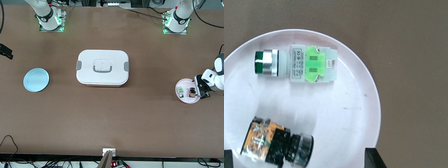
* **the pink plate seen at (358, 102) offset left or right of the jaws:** Right: 6.1 centimeters
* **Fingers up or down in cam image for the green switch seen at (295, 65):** Up
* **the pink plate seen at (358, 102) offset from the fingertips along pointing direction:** 9.4 centimeters
